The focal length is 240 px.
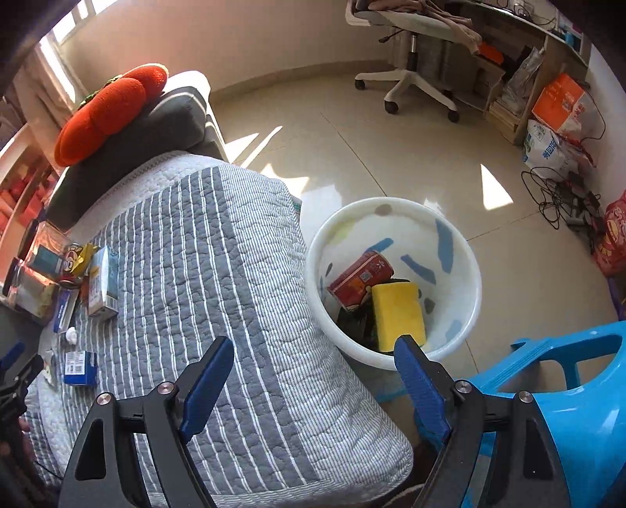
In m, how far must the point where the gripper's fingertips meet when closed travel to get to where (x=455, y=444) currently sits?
0.093

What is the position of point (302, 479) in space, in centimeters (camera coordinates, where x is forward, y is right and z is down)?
(17.8, -1.2, 20.8)

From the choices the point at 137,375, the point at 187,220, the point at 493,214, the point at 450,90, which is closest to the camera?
the point at 137,375

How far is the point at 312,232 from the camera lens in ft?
2.057

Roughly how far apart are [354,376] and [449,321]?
130 mm

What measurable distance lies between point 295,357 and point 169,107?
564mm

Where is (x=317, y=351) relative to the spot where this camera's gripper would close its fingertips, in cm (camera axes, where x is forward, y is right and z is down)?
(11.4, 0.3, 4.4)

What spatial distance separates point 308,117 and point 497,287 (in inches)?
37.80

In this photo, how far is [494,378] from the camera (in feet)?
0.971

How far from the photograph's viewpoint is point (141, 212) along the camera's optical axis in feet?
1.138

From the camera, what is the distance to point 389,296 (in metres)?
0.290

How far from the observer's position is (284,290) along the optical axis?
26.7cm

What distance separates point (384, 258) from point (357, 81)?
1.217 metres

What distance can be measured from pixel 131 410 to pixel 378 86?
1511mm

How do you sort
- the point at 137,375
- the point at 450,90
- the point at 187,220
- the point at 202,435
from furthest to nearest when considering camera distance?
1. the point at 450,90
2. the point at 187,220
3. the point at 137,375
4. the point at 202,435

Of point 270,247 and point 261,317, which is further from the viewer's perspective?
point 270,247

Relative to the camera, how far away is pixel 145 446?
7.59 inches

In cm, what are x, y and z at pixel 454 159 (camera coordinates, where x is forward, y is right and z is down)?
(71.4, 52.4, -43.1)

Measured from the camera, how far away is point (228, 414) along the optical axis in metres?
0.213

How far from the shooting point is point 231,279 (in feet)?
0.917

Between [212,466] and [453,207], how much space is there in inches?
31.74

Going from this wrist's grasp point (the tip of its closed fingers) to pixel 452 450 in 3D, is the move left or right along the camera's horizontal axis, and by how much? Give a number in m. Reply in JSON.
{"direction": "right", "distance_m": 0.035}

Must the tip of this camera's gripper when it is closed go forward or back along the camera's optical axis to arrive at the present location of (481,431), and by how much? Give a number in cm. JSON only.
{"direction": "back", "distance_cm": 8.3}

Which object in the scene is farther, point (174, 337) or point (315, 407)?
point (174, 337)

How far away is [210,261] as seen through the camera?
292 mm

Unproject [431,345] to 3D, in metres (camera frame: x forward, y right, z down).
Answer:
(0.243, 0.133, 0.081)

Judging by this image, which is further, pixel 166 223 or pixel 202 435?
pixel 166 223
